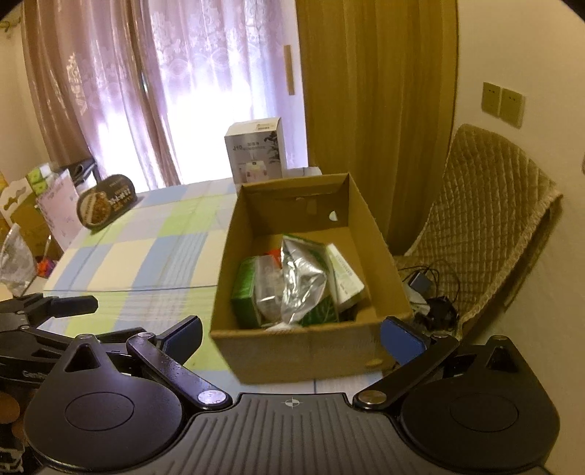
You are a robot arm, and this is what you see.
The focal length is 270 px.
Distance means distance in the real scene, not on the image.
Between point [306, 64] and point [409, 239], the distance is 773 mm.
Point [139, 390] sits 54 mm from the camera.
The estimated distance from point [121, 180] to point [395, 110] is 870 mm.
